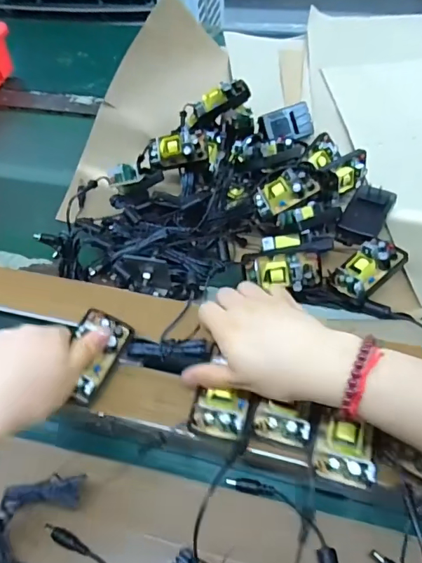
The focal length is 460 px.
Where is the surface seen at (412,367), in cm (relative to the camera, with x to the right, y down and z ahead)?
(12.4, 5.3, 28.3)

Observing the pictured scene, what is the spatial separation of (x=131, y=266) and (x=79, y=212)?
0.552ft

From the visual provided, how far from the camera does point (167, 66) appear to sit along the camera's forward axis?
26.06 inches

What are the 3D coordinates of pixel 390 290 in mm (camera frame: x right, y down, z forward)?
(199, 10, 508)

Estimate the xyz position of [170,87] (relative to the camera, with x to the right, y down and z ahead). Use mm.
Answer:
(-59, -286, 670)

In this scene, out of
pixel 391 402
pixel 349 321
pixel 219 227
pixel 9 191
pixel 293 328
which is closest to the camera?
pixel 391 402

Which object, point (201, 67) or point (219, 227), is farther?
point (201, 67)

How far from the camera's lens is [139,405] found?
400mm

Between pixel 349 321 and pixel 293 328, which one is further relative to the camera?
pixel 349 321

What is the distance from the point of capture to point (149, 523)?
0.488 m

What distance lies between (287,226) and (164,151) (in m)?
0.215

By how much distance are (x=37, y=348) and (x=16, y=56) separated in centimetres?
78.9

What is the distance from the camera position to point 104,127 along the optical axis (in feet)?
2.148

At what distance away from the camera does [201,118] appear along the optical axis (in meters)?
0.640

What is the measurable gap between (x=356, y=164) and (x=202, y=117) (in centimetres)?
22.3

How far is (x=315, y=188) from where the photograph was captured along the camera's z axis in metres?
0.532

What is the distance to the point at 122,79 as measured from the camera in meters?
0.651

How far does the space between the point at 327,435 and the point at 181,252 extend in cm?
26.5

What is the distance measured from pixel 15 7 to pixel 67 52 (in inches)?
13.44

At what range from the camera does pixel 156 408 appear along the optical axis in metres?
0.398

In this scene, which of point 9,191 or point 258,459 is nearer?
point 258,459

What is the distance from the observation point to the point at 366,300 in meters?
0.488

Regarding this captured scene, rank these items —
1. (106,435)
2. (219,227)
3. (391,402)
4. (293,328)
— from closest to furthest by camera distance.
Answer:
(391,402) < (293,328) < (106,435) < (219,227)
